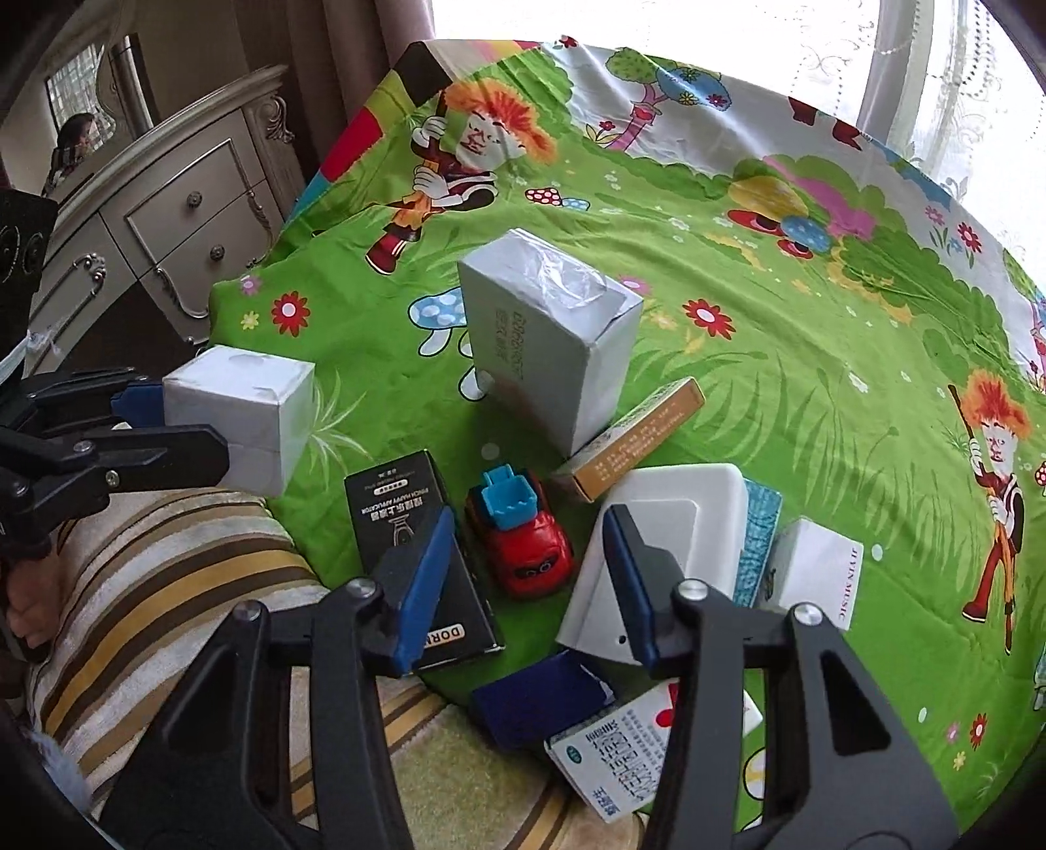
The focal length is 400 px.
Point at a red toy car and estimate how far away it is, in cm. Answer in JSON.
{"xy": [523, 543], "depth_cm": 14.4}
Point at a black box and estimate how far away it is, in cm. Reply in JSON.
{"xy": [406, 516], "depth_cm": 14.3}
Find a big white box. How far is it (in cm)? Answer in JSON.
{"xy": [556, 340], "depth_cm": 13.4}
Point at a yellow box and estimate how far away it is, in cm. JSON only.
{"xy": [634, 438], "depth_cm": 16.9}
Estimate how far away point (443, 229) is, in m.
0.297
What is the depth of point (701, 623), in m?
0.065
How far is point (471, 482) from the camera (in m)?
0.193
